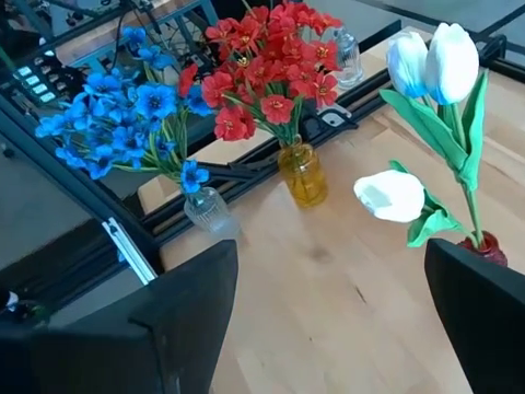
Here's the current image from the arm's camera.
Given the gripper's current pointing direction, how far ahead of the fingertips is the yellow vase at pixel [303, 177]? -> 43.0 cm.
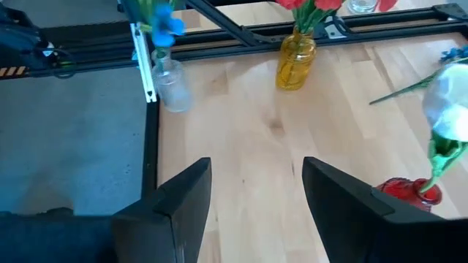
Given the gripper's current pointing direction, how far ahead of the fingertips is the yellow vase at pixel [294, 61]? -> 35.8 cm.
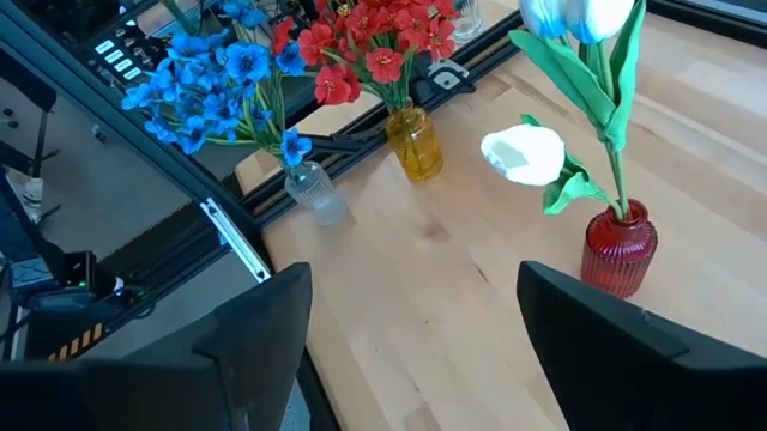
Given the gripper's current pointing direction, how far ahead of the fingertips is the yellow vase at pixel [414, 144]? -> 43.6 cm.
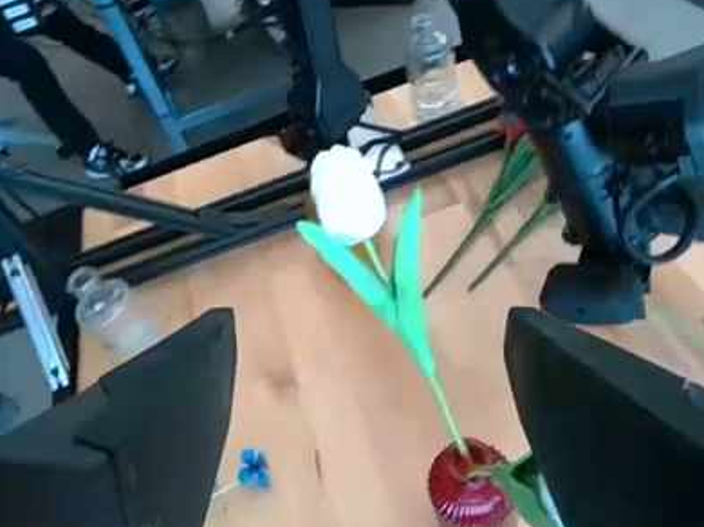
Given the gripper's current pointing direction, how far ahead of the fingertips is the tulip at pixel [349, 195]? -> 17.3 cm.
